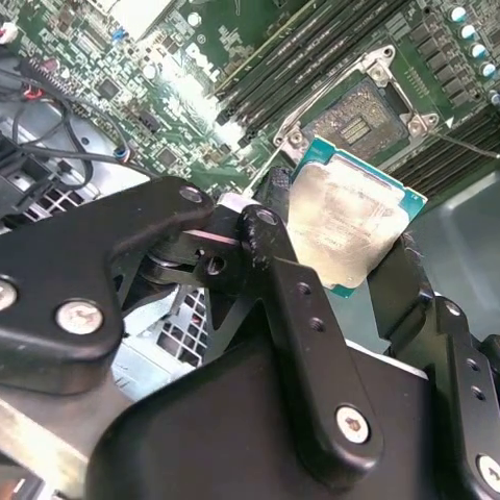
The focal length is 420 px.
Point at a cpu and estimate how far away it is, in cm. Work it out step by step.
Location: (347, 219)
Opposite edges: (290, 192), (388, 249)
Span in pixels = √((388 - 290)² + (249 - 192)²) = 113 px
True span ≈ 4.1 cm
Depth = focal length × true span / span in pixels = 420 × 4.1 / 113 = 15.2 cm
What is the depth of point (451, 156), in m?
0.30
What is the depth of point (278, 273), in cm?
8.7
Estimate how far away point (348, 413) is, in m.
0.06
